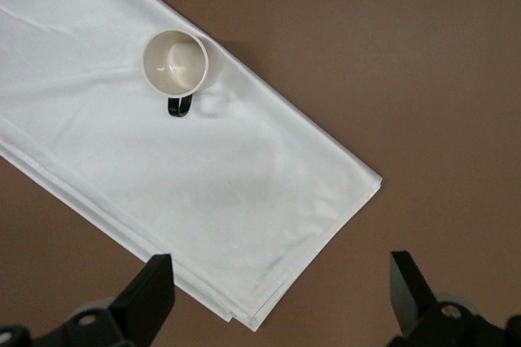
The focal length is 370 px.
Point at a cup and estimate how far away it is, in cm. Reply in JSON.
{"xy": [176, 65], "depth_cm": 58.6}
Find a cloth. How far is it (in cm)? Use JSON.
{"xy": [238, 188], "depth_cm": 60.3}
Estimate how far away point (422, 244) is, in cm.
60.8
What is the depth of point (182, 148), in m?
0.60
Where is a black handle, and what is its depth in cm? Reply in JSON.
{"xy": [178, 108], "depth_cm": 57.6}
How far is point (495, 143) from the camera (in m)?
0.59
